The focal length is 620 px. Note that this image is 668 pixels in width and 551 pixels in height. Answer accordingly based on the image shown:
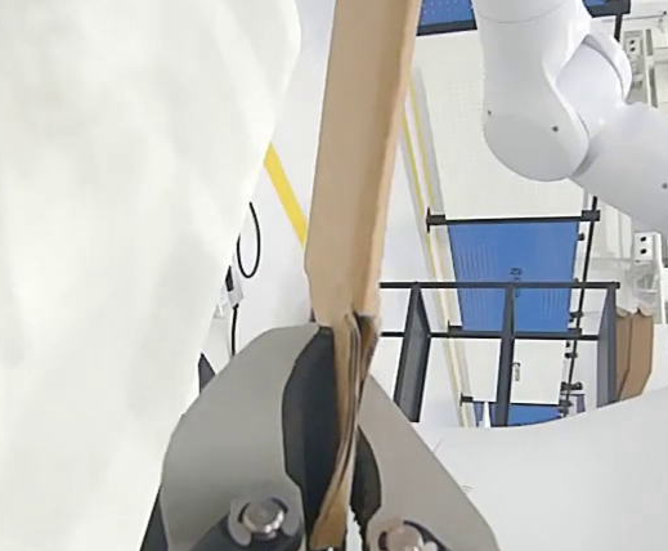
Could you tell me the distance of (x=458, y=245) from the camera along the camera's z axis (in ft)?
12.764

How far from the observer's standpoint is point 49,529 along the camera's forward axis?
0.315m

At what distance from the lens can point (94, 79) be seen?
374mm

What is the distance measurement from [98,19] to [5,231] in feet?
0.484

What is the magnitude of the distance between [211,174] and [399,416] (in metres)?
0.428

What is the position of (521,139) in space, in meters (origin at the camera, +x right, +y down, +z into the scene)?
(0.164, -0.117, 0.561)

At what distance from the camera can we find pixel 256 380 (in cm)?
11.3

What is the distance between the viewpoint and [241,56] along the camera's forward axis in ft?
1.867

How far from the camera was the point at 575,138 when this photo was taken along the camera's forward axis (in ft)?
1.790

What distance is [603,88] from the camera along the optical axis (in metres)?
0.542

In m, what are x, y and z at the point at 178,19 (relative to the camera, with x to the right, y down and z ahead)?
(-0.111, -0.180, 0.468)

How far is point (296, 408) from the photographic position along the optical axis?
11.2 cm

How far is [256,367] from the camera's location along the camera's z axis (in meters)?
0.116

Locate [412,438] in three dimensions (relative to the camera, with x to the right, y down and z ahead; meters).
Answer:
(0.014, 0.029, 0.108)

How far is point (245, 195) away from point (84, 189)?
8.86 inches

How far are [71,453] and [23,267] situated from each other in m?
0.106
